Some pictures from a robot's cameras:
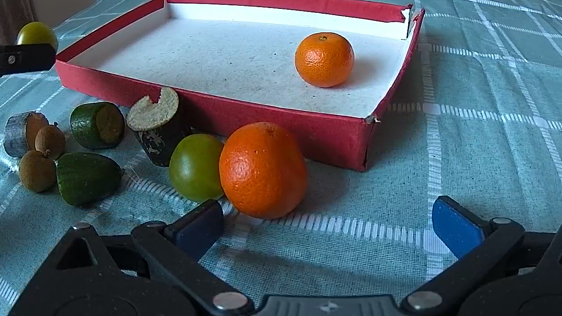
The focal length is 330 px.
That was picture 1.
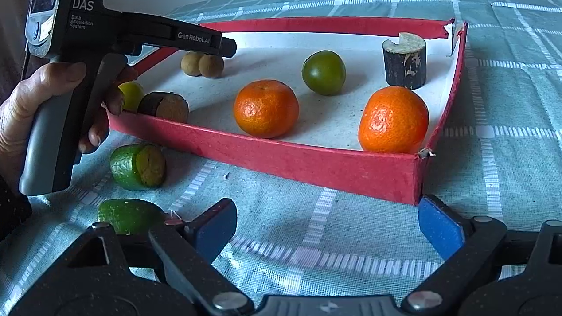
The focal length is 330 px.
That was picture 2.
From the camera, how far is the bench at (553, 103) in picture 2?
About 21.5 cm from the camera.
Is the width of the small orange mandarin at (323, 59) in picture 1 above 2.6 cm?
Yes.
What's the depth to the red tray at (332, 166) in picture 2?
That's 16.6 cm.
